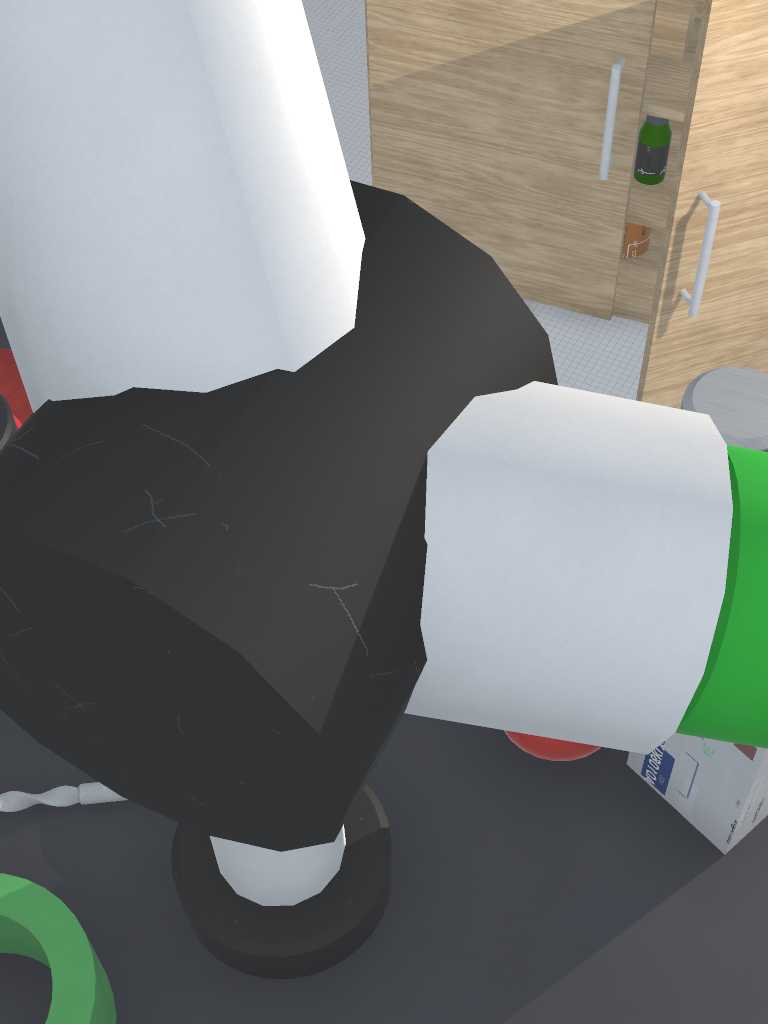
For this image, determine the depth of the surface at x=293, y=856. Looks like 56.2 cm.
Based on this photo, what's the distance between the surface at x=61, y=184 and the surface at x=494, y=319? Roughly 7.0 cm in a straight line.
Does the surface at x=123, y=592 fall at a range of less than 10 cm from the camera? No.
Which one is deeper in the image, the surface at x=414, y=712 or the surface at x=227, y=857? The surface at x=227, y=857 sits farther back.
